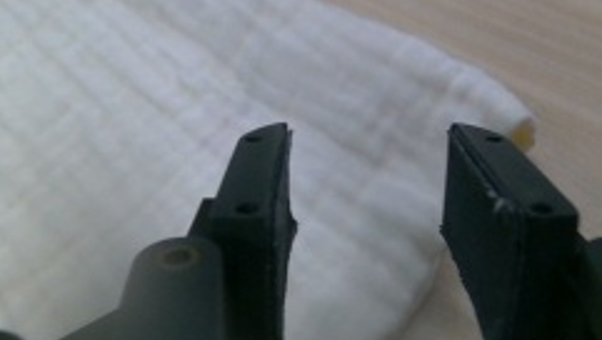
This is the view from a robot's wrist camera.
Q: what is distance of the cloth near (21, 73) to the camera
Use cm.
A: 17.8cm
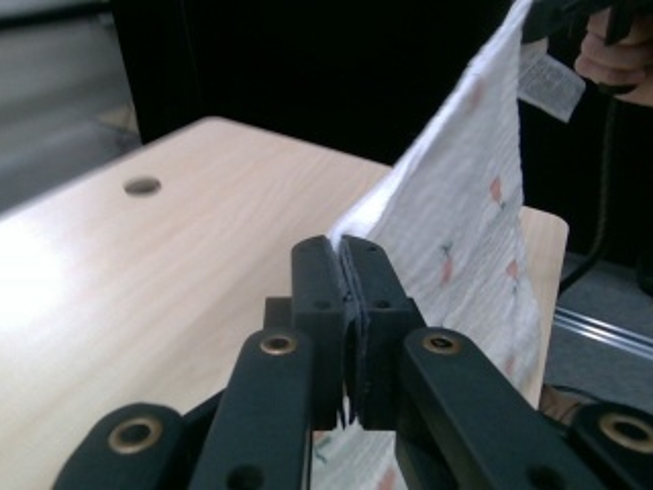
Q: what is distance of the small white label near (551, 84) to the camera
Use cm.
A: 30.0cm
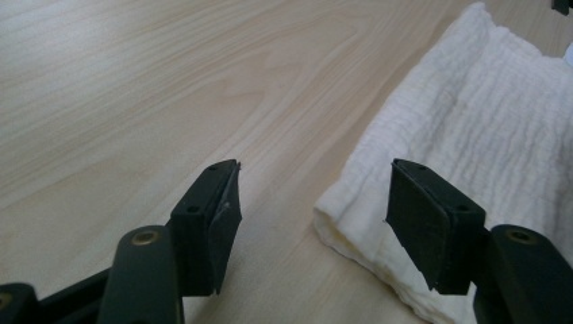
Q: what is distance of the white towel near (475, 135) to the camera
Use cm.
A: 20.5cm
